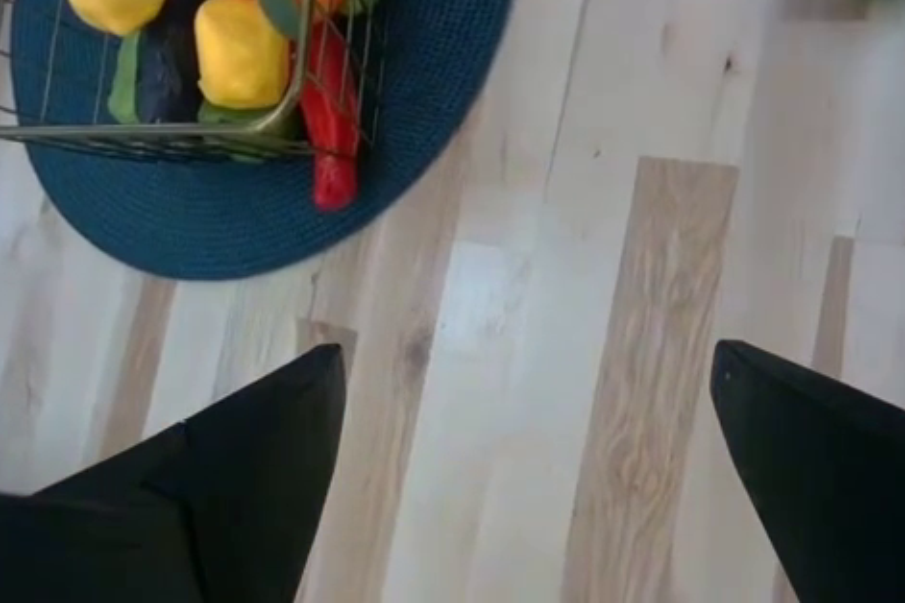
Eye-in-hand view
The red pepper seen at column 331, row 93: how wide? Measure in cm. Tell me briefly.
I'd estimate 2.7 cm.

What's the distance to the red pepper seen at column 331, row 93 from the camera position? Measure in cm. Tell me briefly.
Roughly 31.7 cm.

